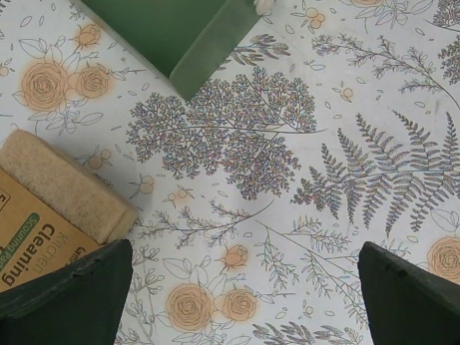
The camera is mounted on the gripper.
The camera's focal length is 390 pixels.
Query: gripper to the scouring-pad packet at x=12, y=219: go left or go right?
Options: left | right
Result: left
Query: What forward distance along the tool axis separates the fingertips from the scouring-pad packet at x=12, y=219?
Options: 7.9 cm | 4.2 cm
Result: 7.9 cm
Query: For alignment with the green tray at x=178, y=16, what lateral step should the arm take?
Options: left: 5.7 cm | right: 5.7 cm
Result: left: 5.7 cm
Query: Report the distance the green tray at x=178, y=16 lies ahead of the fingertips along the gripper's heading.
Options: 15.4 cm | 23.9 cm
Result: 23.9 cm
